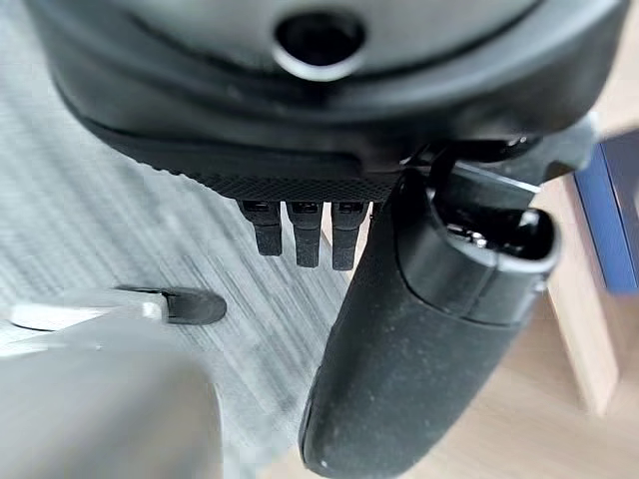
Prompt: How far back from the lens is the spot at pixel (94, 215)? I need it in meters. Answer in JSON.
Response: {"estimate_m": 0.493}

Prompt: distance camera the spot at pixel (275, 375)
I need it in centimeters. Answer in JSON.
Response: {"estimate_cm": 63.0}

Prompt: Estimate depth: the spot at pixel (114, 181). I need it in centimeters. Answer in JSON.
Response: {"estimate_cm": 50.6}

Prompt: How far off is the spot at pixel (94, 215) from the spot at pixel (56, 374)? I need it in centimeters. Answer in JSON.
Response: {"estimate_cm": 43.7}

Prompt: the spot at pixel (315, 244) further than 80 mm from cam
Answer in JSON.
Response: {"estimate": true}

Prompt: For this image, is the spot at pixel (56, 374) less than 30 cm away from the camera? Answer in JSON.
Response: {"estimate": true}

